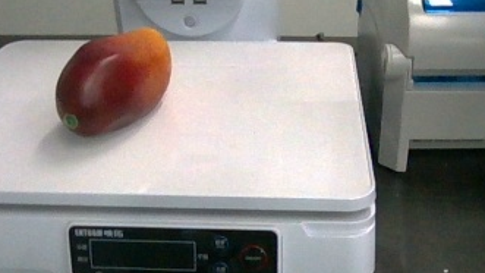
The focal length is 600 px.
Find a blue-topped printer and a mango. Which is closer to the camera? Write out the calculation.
Blue-topped printer: at (472, 40), depth ~ 48.5 cm
Mango: at (115, 79), depth ~ 40.4 cm
Compare the depths: 40.4 < 48.5
Closer to the camera: mango
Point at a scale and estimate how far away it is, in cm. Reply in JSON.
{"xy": [238, 190], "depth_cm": 36.5}
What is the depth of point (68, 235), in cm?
37.4
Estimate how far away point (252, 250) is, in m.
0.370
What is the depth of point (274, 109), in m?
0.469
